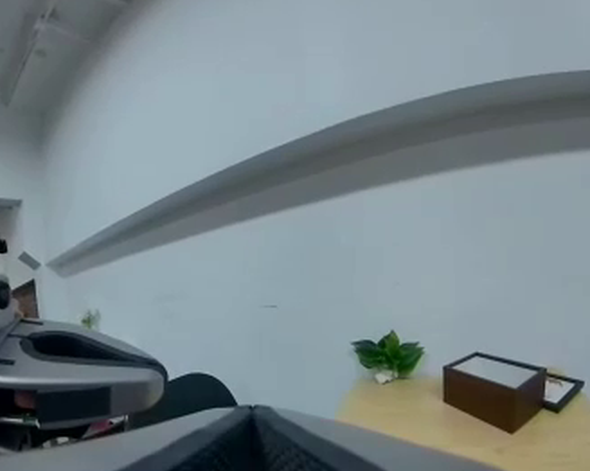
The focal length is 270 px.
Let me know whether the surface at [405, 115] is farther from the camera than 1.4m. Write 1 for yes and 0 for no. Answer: 0
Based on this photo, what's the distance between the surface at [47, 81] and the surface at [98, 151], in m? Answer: 1.560m
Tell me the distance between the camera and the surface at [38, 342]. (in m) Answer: 0.119m
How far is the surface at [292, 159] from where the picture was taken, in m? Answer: 0.949m
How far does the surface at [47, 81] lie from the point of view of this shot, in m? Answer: 1.849m
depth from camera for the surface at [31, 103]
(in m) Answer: 1.981m
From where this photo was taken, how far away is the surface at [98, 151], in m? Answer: 1.424m
